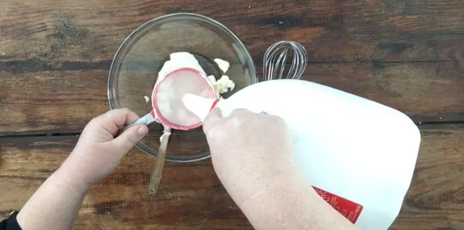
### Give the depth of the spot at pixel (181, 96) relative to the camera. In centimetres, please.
About 103.9 cm

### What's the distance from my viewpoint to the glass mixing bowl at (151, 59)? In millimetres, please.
About 1131 mm

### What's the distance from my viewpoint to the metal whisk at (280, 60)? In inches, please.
About 44.6 in

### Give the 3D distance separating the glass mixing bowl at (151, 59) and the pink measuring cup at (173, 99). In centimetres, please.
About 12.0 cm

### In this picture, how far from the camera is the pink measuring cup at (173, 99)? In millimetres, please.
About 1042 mm

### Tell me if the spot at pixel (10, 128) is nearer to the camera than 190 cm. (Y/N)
Y

